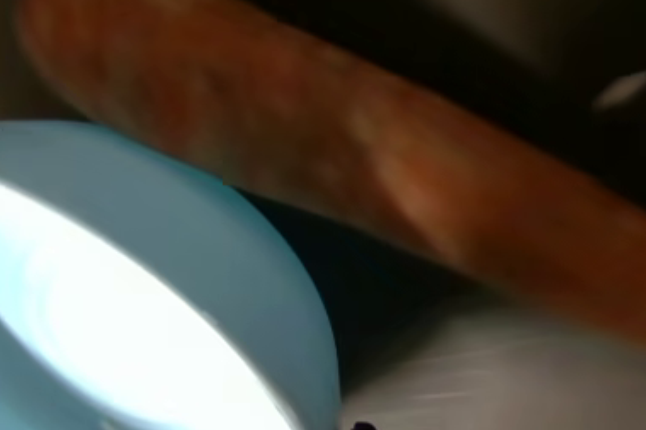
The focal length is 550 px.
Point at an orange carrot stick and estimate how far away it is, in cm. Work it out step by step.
Position in the image: (247, 97)
Edge pixels: (395, 244), (460, 109)
Size in pixels = sqrt((460 - 395)^2 + (244 - 109)^2) = 150 px
True size: about 2.5 cm
Distance from the camera = focal length * true size / size in pixels = 550 * 2.5 / 150 = 9.2 cm
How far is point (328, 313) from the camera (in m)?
0.118
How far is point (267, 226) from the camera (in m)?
0.113
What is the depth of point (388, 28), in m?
0.088
